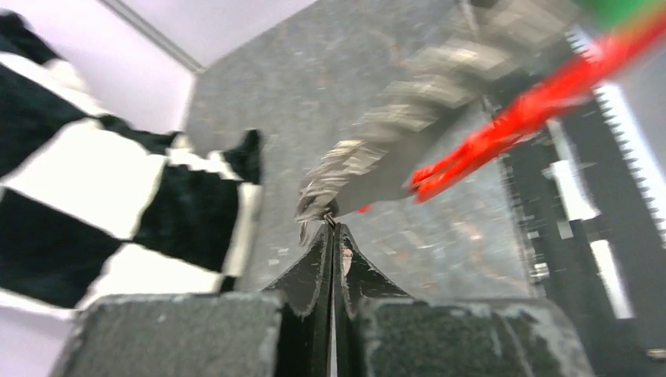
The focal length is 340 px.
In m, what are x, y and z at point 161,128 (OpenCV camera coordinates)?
(-0.454, -0.157, 0.865)

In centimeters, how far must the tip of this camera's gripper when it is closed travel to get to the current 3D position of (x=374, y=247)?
31.5

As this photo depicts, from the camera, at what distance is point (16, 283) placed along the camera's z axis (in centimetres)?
43.1

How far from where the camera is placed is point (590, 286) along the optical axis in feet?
1.04

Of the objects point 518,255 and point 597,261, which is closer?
point 597,261

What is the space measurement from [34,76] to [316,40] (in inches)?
18.99

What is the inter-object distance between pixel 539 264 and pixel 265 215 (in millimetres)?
413

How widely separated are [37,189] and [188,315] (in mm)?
534

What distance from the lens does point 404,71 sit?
0.55 meters

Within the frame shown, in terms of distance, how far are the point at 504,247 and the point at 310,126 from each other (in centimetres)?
38.4

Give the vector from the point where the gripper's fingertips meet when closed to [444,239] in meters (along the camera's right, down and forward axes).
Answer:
(0.130, 0.041, 0.262)

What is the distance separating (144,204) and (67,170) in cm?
10.2

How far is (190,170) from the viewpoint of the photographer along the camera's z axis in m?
0.53

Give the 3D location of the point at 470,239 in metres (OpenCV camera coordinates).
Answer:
(0.153, 0.058, 0.395)

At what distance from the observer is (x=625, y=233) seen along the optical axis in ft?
1.05

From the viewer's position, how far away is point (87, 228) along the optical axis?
44.2 centimetres

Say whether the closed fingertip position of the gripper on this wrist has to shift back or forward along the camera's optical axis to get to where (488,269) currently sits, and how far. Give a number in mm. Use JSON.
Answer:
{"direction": "forward", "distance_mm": 222}

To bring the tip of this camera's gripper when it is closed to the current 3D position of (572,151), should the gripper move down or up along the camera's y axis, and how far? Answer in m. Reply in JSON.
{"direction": "up", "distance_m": 0.060}

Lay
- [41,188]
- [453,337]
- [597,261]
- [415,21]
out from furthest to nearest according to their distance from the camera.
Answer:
[415,21], [41,188], [597,261], [453,337]

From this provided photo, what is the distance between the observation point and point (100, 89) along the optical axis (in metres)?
0.76

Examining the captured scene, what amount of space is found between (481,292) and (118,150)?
0.53 metres

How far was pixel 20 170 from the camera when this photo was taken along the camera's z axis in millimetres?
421

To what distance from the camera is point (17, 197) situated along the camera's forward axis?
1.353 ft

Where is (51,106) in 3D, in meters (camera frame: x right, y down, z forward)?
(-0.405, -0.117, 0.474)

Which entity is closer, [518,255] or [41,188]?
[518,255]

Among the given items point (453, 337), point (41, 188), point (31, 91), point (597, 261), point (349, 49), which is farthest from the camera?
point (349, 49)
